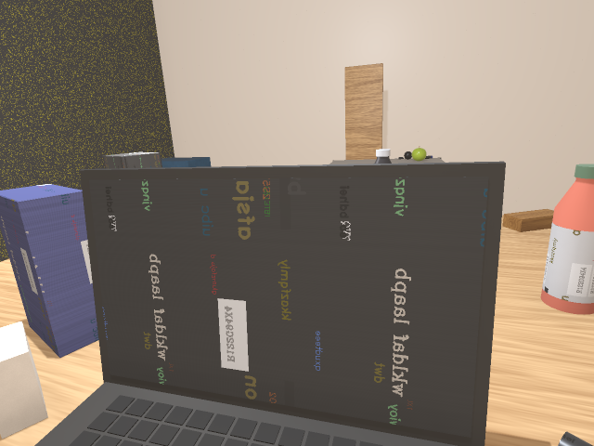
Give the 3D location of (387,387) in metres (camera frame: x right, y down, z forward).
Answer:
(0.065, 0.119, 0.253)

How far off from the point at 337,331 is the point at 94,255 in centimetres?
21.9

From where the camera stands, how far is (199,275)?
0.282 metres

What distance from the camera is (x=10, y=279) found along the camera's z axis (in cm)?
60.8

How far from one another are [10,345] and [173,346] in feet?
0.443

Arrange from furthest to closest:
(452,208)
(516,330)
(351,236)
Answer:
(516,330) → (351,236) → (452,208)

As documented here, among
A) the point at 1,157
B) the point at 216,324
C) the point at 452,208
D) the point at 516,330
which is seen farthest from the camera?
the point at 1,157

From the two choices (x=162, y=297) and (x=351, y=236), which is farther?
(x=162, y=297)

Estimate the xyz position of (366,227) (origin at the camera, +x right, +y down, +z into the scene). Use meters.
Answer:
(0.047, 0.003, 0.240)

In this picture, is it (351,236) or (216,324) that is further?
(216,324)

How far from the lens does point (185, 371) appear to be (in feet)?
0.985

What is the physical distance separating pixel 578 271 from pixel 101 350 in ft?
1.686

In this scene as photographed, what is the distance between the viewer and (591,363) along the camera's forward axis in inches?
13.23

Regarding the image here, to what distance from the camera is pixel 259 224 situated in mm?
261

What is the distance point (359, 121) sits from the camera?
282.0 cm

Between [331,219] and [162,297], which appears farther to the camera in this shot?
[162,297]

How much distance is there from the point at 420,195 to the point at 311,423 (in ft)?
0.624

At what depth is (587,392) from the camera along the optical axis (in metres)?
0.302

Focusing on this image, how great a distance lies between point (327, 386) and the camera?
0.266 meters

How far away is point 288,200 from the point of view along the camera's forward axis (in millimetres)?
252

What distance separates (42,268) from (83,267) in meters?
0.038

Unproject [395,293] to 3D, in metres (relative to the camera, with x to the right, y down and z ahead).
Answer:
(0.068, 0.048, 0.241)

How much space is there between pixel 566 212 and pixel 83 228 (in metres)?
0.544
